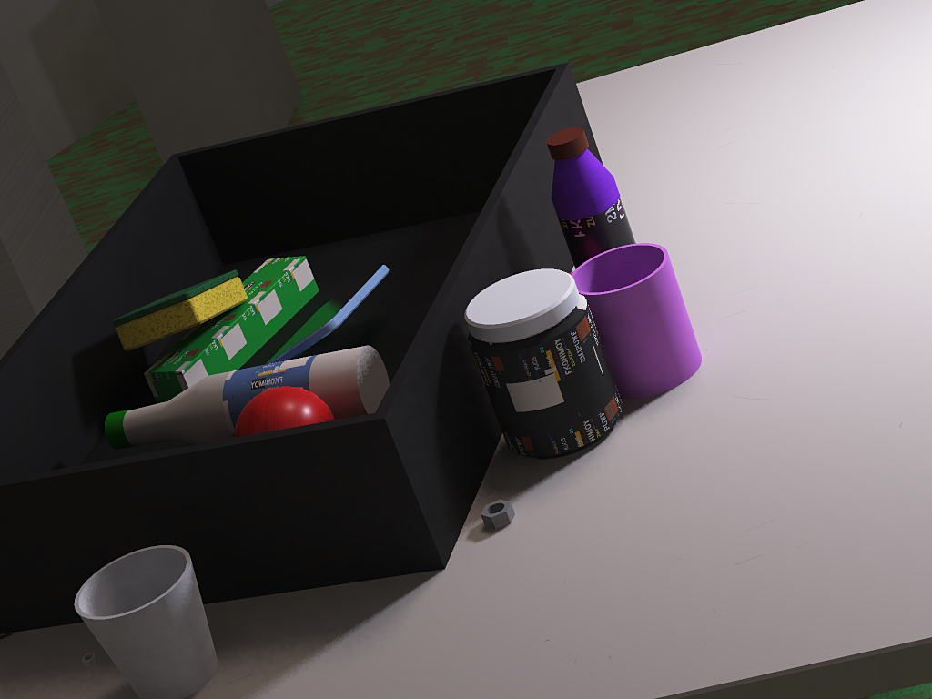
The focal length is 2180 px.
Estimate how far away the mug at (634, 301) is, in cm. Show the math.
Real size ≈ 11.4 cm
Edge pixels: (613, 249), (670, 389)
Apparent size = sqrt((670 - 613)^2 + (389 - 249)^2) = 151 px
Depth = focal length * real size / apparent size = 2180 * 11.4 / 151 = 164.6 cm
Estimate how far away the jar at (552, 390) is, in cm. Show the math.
Real size ≈ 13.3 cm
Edge pixels: (510, 277), (576, 451)
Apparent size = sqrt((576 - 510)^2 + (451 - 277)^2) = 186 px
Depth = focal length * real size / apparent size = 2180 * 13.3 / 186 = 155.9 cm
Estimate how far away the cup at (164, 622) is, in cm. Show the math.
Real size ≈ 7.0 cm
Edge pixels: (98, 640), (204, 612)
Apparent size = sqrt((204 - 98)^2 + (640 - 612)^2) = 110 px
Depth = focal length * real size / apparent size = 2180 * 7.0 / 110 = 138.7 cm
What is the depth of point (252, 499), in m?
1.462
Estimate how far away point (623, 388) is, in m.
1.576
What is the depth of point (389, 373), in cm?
174.6
